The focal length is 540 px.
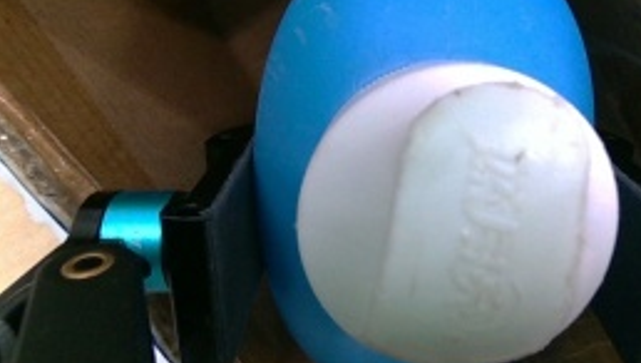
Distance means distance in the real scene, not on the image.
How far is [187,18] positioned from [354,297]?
162 millimetres

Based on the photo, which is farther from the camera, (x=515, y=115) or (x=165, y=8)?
(x=165, y=8)

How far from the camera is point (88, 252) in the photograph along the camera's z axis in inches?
2.89

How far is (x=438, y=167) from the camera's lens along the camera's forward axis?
0.06 meters

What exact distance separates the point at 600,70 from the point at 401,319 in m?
0.06

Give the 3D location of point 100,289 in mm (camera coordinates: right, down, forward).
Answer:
(-26, 13, 67)

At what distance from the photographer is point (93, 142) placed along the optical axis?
0.10 meters

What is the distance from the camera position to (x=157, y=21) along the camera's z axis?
169 mm

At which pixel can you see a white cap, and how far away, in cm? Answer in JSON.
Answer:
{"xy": [455, 215], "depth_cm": 6.2}

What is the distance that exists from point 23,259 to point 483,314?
283 mm

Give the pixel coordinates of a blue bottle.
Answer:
(423,13)

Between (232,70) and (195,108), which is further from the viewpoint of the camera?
(232,70)

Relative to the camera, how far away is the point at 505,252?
62mm

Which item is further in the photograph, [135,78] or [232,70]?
[232,70]

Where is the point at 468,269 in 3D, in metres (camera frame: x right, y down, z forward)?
(0.018, 0.010, 0.063)

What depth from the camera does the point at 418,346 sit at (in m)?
0.07

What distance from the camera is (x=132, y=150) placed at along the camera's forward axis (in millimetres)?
111

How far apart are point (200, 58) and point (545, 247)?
15.3 centimetres

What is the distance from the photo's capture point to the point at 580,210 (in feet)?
0.20
